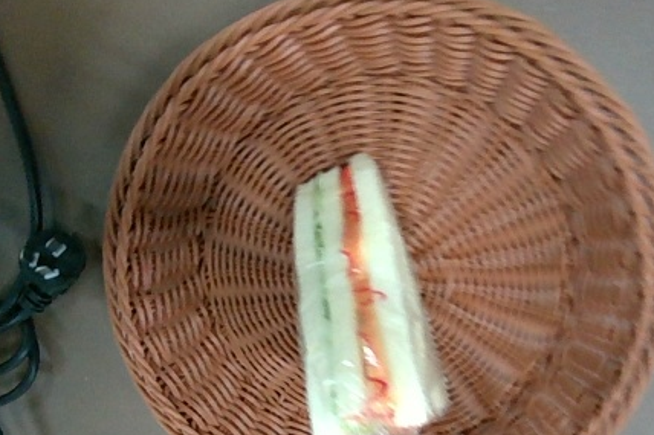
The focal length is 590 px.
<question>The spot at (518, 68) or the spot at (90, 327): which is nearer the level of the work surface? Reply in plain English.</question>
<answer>It's the spot at (90, 327).</answer>
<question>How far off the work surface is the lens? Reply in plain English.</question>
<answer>The camera is at 34.5 centimeters.</answer>
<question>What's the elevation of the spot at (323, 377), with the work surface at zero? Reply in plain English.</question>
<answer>Its height is 11.0 centimeters.</answer>
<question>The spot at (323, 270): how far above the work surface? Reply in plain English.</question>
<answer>It's 6.9 centimeters up.</answer>
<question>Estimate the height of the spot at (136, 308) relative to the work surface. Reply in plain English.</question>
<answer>It's 5.0 centimeters up.</answer>
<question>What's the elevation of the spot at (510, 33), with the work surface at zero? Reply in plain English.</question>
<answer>Its height is 5.1 centimeters.</answer>
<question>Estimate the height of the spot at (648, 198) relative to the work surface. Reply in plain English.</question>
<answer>It's 5.2 centimeters up.</answer>
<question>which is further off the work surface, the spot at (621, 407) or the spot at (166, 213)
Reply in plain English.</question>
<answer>It's the spot at (621, 407).</answer>
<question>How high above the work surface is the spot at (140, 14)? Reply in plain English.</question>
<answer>It's 0.0 centimeters up.</answer>
